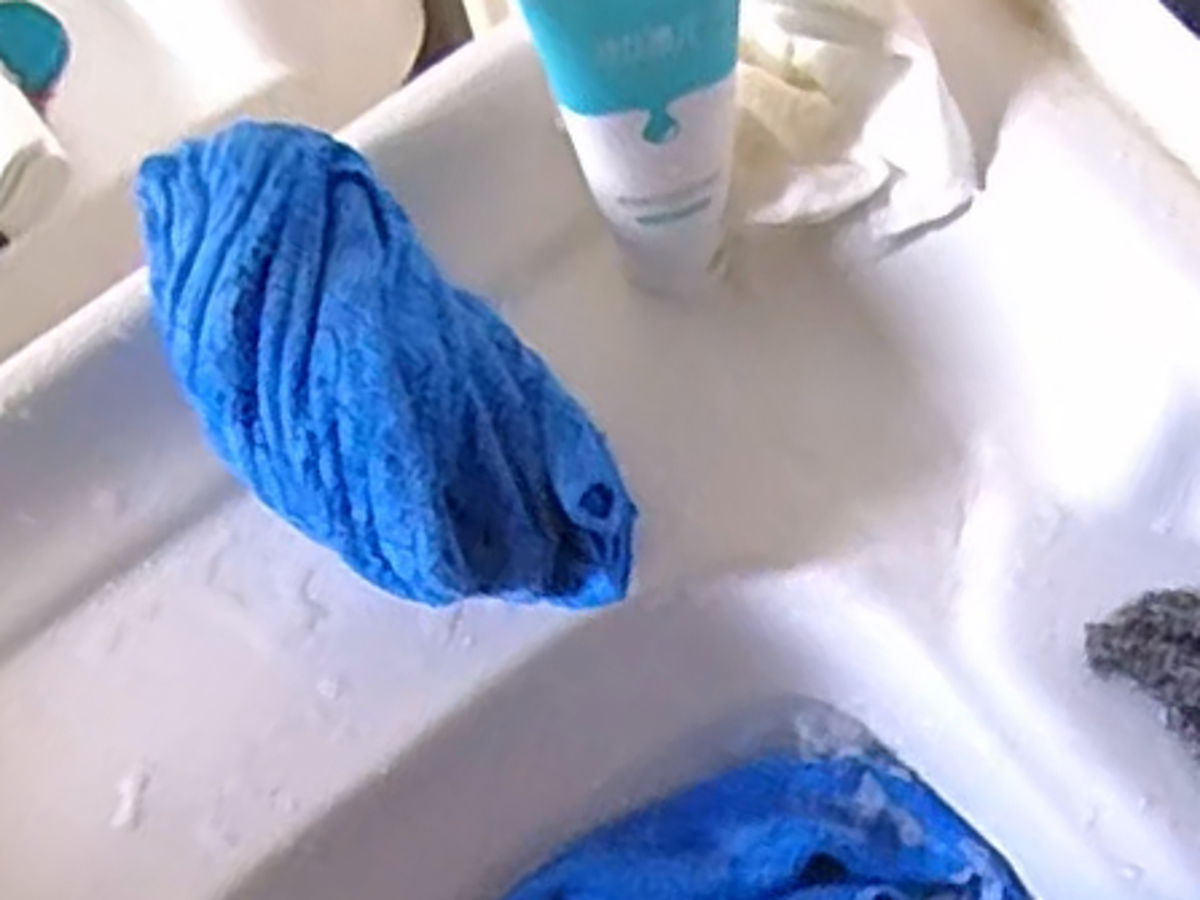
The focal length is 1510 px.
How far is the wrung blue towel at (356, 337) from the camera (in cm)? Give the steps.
Endpoints: (175, 146), (584, 609)
Physical span: about 17.9 cm
Apparent span = sqrt((584 - 175)^2 + (609 - 146)^2) = 618 px
Depth = focal length * physical span / apparent span = 1510 * 17.9 / 618 = 43.7 cm
